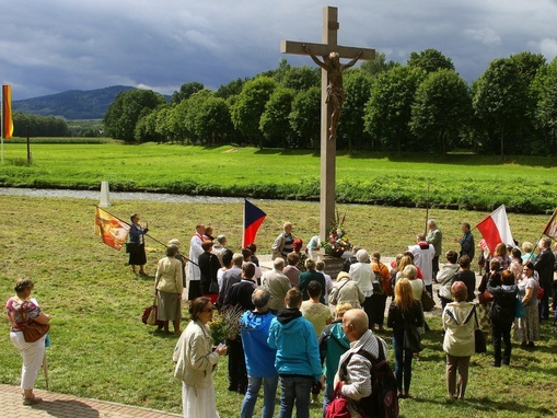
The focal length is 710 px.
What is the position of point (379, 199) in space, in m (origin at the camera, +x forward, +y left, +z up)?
(40.90, -5.87, 0.54)

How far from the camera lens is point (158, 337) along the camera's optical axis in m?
13.6

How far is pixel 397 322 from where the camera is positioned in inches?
397

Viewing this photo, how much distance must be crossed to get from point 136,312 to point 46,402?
18.7 ft

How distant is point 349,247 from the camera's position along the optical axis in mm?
16820

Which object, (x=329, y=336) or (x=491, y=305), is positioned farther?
(x=491, y=305)

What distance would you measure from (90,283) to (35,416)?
939 cm

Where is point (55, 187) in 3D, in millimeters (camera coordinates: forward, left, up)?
(50590, 15551, 1497)

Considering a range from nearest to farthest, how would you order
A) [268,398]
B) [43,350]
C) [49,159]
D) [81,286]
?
[268,398], [43,350], [81,286], [49,159]

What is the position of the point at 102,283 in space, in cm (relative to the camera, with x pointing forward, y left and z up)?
(1866, 454, -194)

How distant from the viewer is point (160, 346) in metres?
13.0

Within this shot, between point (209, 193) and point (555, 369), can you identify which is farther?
point (209, 193)

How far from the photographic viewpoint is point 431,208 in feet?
124

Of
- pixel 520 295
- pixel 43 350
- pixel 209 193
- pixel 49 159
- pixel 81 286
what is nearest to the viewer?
pixel 43 350

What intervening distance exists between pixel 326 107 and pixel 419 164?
56885 millimetres

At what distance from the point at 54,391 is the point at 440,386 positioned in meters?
5.76

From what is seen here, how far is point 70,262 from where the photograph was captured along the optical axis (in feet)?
71.1

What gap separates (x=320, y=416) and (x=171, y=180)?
138 ft

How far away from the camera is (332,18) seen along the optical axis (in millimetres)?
17071

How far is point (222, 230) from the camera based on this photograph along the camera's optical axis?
2907cm

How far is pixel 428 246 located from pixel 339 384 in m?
9.11

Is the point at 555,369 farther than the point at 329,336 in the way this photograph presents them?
Yes

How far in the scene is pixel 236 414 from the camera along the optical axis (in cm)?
956
